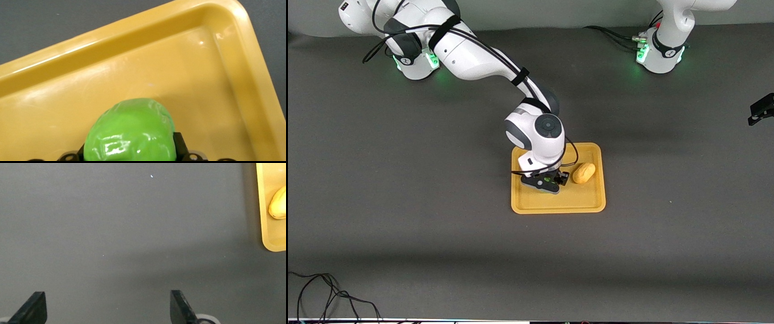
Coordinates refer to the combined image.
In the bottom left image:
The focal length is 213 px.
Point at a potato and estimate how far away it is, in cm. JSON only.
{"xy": [284, 202], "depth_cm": 48.2}
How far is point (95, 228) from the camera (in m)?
0.520
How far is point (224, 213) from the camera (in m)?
0.525
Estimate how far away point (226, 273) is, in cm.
54.4
